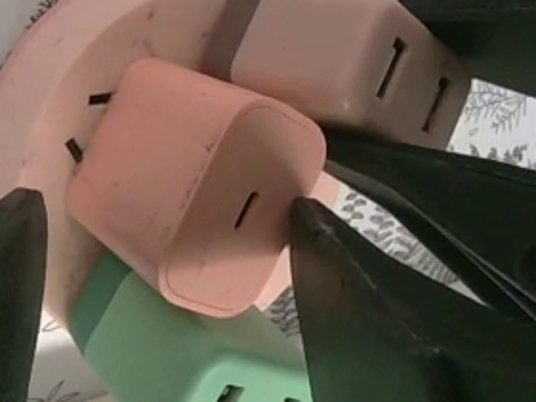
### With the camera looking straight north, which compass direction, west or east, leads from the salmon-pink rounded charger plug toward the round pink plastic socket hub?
West

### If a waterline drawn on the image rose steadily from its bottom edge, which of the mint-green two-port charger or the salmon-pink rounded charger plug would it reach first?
The mint-green two-port charger

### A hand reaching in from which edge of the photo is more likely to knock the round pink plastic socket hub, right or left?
Left

